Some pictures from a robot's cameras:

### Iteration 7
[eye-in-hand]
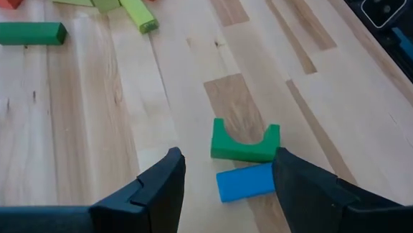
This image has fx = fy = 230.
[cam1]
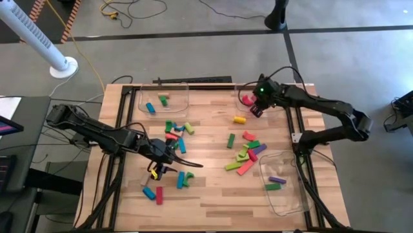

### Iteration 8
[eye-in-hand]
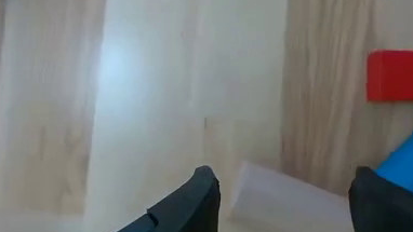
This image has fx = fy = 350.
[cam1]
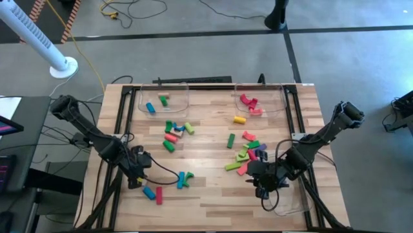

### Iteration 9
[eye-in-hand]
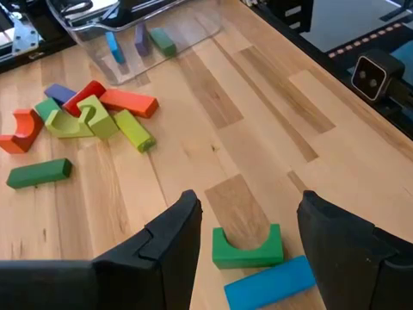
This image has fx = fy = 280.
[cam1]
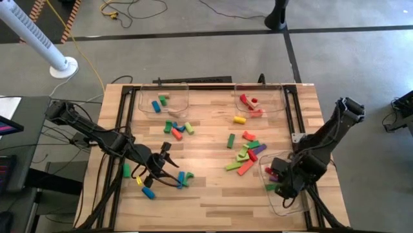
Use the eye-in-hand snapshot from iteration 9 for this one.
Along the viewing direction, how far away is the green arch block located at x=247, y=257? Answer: Approximately 230 mm.
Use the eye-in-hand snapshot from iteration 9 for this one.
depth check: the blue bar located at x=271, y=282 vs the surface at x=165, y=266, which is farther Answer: The blue bar located at x=271, y=282.
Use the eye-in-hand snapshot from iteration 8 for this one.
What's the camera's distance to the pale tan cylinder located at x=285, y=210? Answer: Approximately 169 mm.
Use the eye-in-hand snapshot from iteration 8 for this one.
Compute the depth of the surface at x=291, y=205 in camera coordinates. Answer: Approximately 168 mm.
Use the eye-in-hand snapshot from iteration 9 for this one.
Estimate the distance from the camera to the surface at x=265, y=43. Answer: Approximately 454 mm.
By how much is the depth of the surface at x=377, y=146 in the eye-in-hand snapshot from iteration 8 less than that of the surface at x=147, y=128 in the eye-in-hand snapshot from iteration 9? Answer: 211 mm.
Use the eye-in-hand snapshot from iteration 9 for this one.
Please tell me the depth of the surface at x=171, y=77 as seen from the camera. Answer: Approximately 446 mm.
